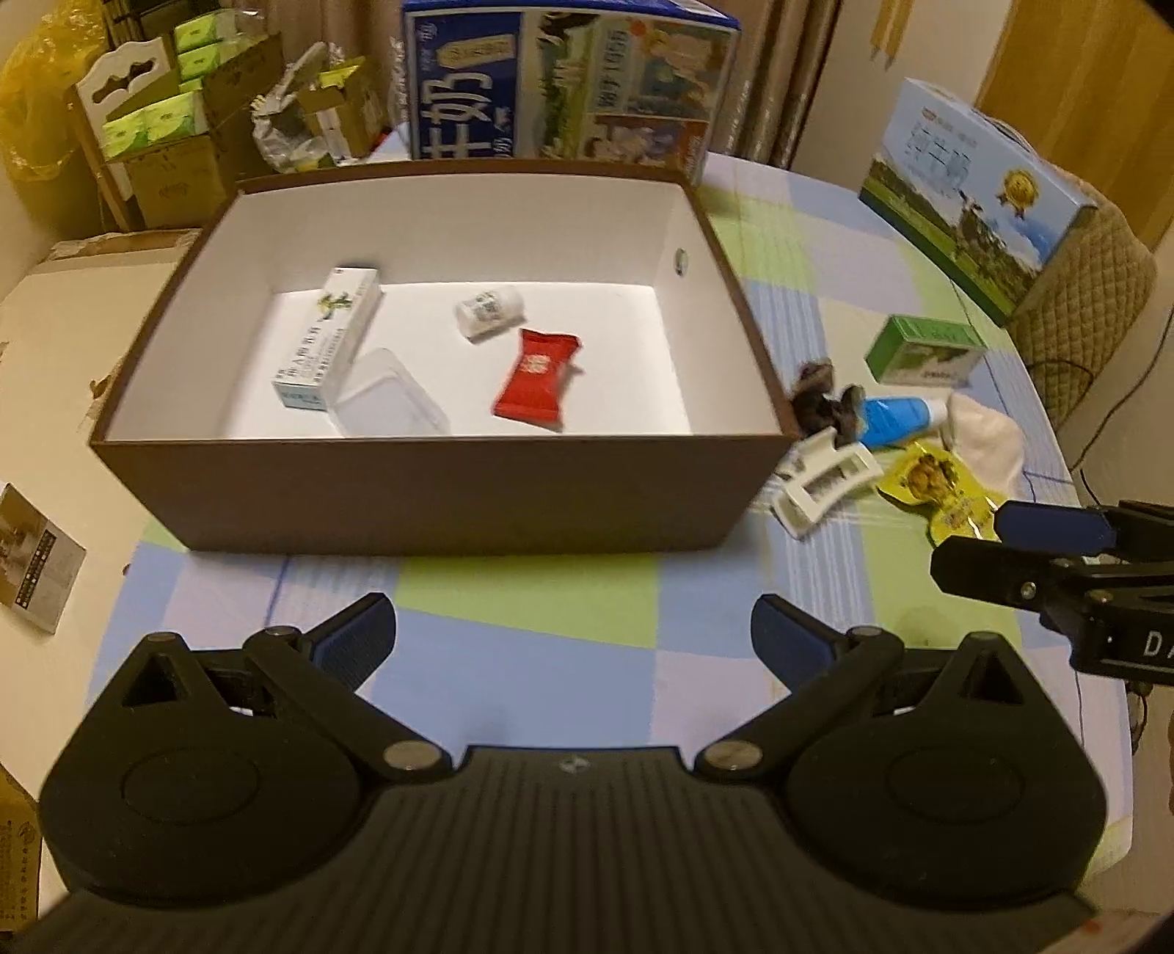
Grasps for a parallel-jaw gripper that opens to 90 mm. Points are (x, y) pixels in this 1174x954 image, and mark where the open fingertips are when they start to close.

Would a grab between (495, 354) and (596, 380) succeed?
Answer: Yes

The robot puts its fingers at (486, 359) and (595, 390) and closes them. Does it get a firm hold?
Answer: Yes

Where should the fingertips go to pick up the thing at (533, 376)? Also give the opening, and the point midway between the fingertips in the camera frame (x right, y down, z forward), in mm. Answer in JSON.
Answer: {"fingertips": [[496, 368], [577, 388]], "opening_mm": 58, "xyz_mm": [-25, -59, 371]}

